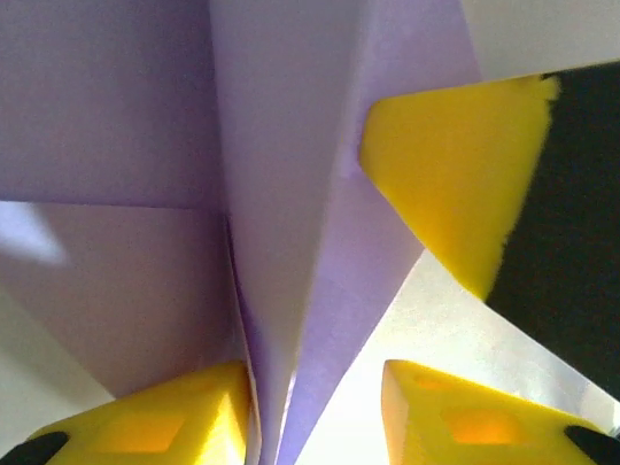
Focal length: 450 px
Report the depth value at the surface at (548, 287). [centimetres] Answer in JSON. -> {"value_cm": 6.4}
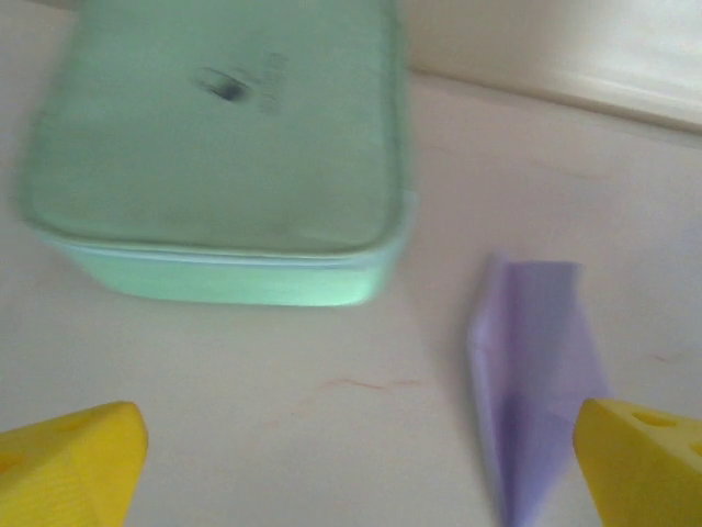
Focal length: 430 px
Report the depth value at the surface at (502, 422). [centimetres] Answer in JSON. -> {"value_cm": 30.3}
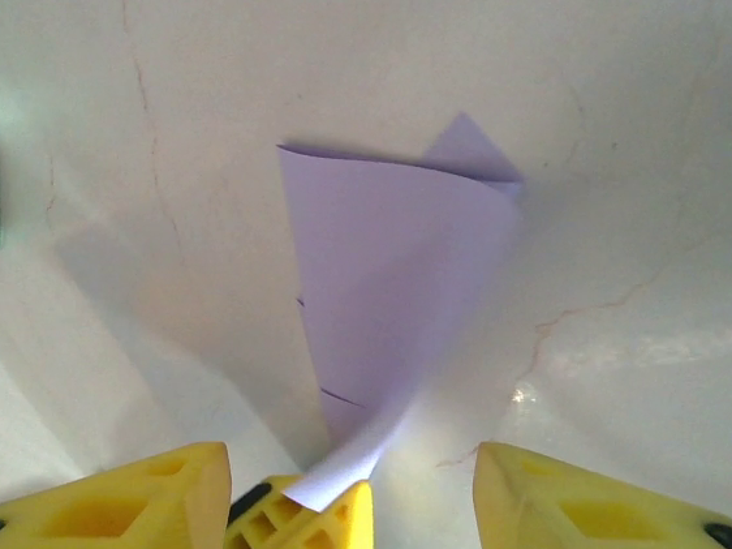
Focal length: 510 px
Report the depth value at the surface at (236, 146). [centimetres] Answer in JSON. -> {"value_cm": 17.1}
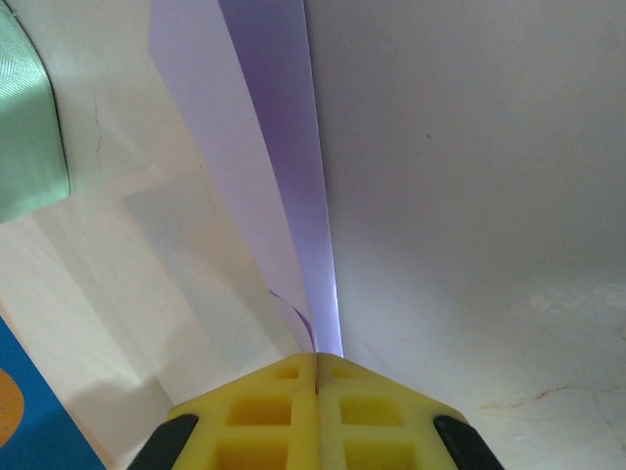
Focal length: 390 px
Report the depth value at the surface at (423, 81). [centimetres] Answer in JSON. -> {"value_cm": 8.5}
